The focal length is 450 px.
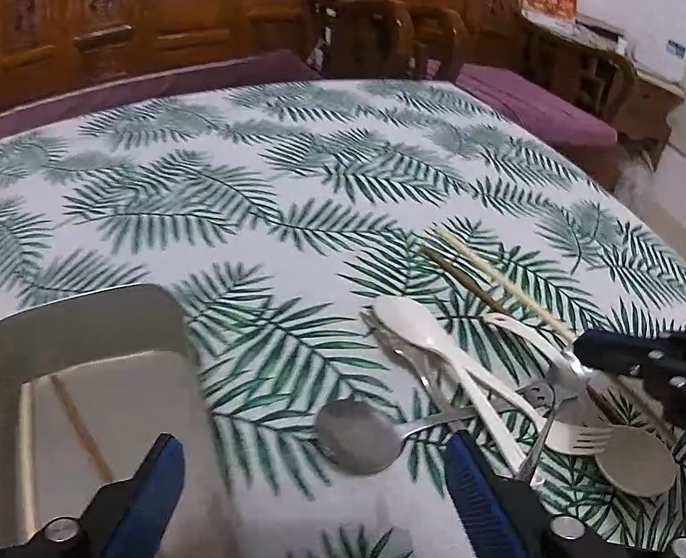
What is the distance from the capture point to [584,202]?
476 millimetres

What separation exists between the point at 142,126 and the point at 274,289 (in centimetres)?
35.5

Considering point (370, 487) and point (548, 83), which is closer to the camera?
point (370, 487)

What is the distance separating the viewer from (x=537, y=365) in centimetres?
28.1

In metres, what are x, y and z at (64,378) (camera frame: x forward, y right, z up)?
(0.227, -0.168, -0.057)

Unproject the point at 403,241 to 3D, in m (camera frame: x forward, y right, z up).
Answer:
(0.365, 0.050, 0.031)

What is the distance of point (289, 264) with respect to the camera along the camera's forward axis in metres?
0.33

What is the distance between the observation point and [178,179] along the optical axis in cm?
40.1

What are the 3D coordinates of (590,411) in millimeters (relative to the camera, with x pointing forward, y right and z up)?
(255, 166, -83)

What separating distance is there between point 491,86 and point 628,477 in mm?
1168

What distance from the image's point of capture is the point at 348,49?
94.7 cm

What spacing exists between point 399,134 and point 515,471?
0.43 meters

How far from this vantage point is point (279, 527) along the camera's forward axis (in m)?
0.19

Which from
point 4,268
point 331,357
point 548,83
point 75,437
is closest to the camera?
point 75,437

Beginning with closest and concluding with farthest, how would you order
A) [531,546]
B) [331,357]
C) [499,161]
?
[531,546]
[331,357]
[499,161]

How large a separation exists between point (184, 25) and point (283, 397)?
1183 millimetres

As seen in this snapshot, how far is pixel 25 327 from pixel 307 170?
30.9 centimetres

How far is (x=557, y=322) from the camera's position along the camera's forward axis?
313 mm

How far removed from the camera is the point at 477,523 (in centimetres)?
9.4

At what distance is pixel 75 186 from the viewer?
0.40 meters

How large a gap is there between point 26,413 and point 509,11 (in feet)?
5.82

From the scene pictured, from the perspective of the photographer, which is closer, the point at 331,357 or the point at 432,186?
the point at 331,357

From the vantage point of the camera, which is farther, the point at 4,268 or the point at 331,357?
the point at 4,268
